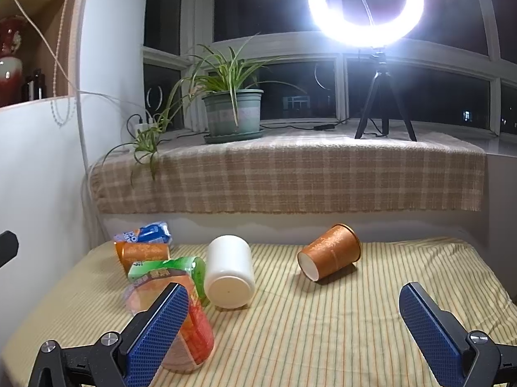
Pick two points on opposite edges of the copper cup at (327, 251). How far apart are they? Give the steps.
True size ≈ 5.8 cm
Opposite edges: (319, 237), (339, 269)
Apparent size = sqrt((339 - 319)^2 + (269 - 237)^2) = 38 px
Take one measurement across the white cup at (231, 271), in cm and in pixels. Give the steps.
True size ≈ 6.3 cm
Opposite edges: (205, 271), (253, 271)
Apparent size = 253 - 205 = 48 px
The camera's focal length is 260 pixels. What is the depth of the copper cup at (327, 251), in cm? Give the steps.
Depth = focal length * true size / apparent size = 260 * 5.8 / 38 = 39.7 cm
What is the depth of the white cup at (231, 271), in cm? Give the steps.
Depth = focal length * true size / apparent size = 260 * 6.3 / 48 = 34.1 cm
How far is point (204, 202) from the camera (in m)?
0.49
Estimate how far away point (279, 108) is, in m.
1.14
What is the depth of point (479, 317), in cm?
25.9
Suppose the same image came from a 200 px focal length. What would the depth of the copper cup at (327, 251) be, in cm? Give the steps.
Depth = focal length * true size / apparent size = 200 * 5.8 / 38 = 30.5 cm
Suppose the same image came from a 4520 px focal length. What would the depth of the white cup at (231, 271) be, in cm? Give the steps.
Depth = focal length * true size / apparent size = 4520 * 6.3 / 48 = 593.2 cm
